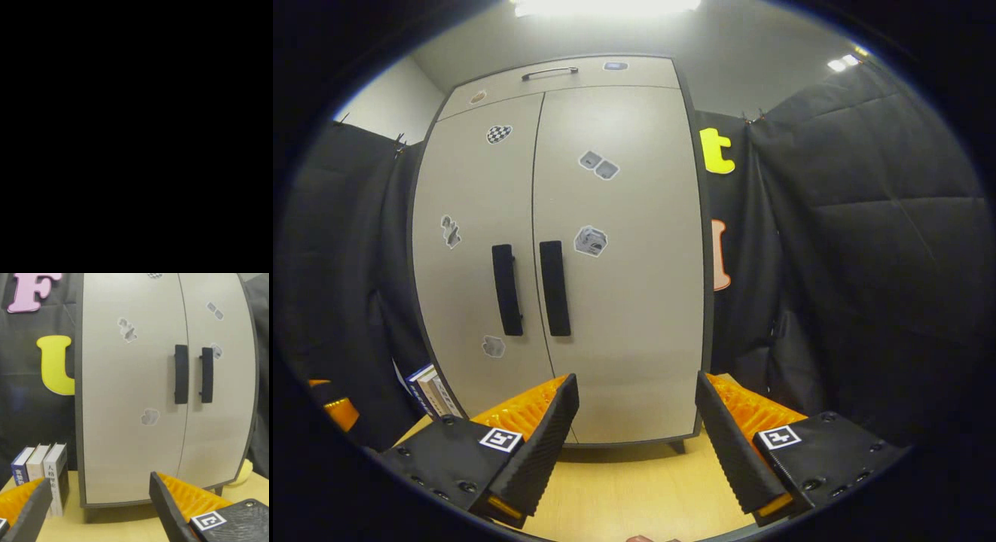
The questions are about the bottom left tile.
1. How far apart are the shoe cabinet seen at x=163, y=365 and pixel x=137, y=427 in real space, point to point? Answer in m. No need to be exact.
0.19 metres
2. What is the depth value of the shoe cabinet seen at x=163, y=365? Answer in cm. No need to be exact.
47 centimetres
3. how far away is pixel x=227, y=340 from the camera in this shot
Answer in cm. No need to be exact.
51 centimetres
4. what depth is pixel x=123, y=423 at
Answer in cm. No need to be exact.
48 centimetres
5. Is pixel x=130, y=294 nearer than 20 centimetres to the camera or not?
no
